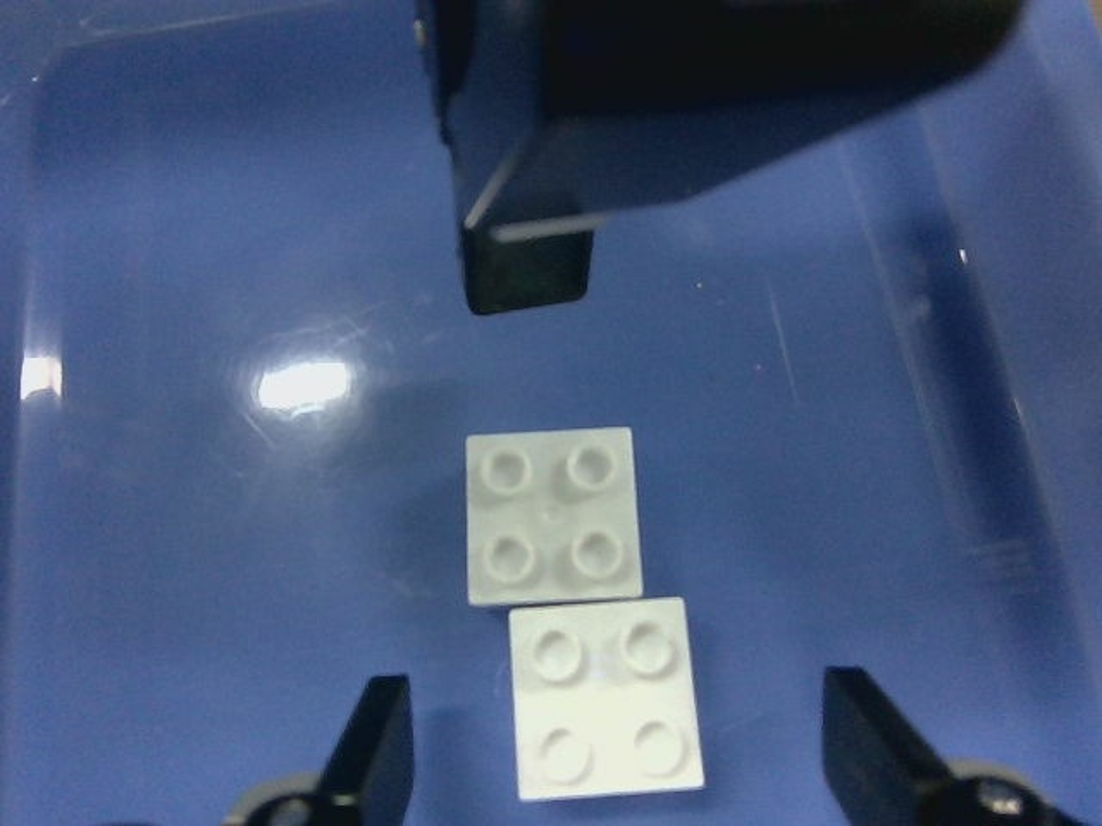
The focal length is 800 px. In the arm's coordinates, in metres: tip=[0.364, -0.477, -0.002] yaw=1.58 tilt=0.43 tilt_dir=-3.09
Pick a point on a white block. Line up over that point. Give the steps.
White block: pixel (603, 671)
Going straight down, the gripper lands at: (613, 701)
Error right in the picture ≈ -0.002 m
Error up in the picture ≈ 0.006 m
Picture right, in the arm's axes = (cos(yaw), sin(yaw)) = (cos(1.58), sin(1.58)) = (-0.009, 1.000)
Picture up, in the arm's axes = (-sin(yaw), cos(yaw)) = (-1.000, -0.009)
Move = error right × picture right + error up × picture up = -0.002 × (-0.009, 1.000) + 0.006 × (-1.000, -0.009) = (-0.006, -0.002) m
Target = tip + move = (0.364, -0.477) + (-0.006, -0.002) = (0.358, -0.479) m
Distance to move = √((-0.006)² + (-0.002)²) = 0.006 m
Lined up before the move (within 0.02 m)? 0.006 < 0.02, so yes
